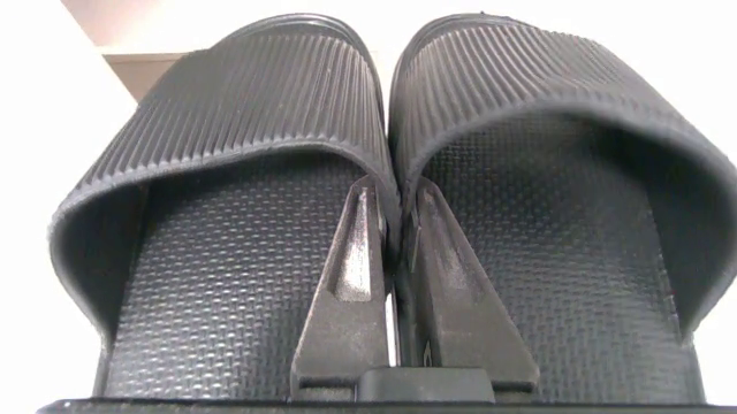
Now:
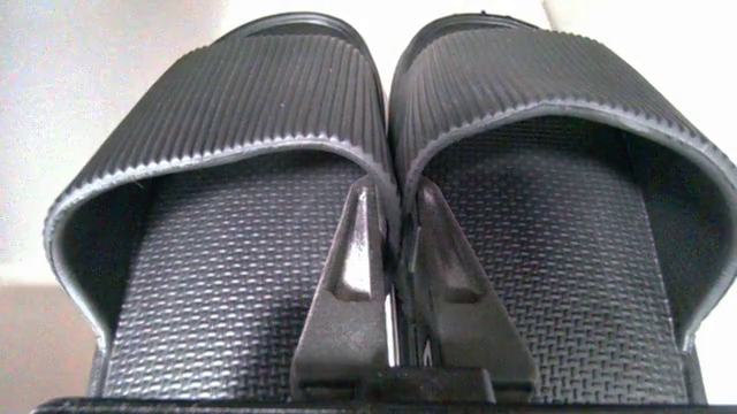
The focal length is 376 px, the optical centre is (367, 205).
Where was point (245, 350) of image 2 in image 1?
moved
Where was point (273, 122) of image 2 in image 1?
moved
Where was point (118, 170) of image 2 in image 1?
on the gripper
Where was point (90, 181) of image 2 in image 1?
on the gripper
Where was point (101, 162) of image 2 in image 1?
on the gripper
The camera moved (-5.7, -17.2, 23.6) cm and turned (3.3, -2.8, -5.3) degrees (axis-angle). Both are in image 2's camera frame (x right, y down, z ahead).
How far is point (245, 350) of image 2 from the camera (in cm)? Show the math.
Match in image 1: it moved, so can't triangulate
Depth ≈ 11.0 cm
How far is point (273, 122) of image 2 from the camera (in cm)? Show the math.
Match in image 1: it moved, so can't triangulate
Depth ≈ 9.2 cm
